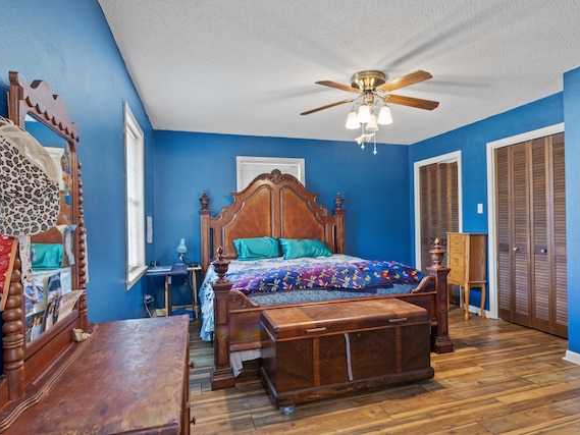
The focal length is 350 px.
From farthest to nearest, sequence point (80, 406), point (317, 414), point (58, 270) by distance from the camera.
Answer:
point (317, 414)
point (58, 270)
point (80, 406)

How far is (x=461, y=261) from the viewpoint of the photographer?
14.0ft

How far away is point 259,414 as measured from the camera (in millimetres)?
2227

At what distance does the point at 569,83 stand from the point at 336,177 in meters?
3.06

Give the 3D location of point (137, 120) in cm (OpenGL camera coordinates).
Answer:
(-143, 91, -333)

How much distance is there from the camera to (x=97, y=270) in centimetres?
190

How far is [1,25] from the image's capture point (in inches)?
39.3

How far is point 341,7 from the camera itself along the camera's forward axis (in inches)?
80.9

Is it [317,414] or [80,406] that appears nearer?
[80,406]

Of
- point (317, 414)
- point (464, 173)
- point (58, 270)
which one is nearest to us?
point (58, 270)

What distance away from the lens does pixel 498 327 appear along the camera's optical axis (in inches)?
150

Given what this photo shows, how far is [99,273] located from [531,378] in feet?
10.2

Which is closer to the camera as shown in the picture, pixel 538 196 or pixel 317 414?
pixel 317 414

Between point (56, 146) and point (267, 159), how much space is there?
3.96m

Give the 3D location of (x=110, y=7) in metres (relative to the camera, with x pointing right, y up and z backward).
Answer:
(-1.05, 1.23, -2.07)

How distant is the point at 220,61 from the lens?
2.75 meters

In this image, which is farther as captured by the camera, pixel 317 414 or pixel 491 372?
pixel 491 372

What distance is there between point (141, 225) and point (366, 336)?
8.35ft

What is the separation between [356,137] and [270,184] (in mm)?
1492

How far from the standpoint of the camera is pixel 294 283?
2.85 meters

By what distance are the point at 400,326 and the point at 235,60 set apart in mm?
2357

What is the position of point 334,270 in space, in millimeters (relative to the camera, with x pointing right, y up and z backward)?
(396, -464, -3027)

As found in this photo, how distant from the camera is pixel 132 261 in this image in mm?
3375
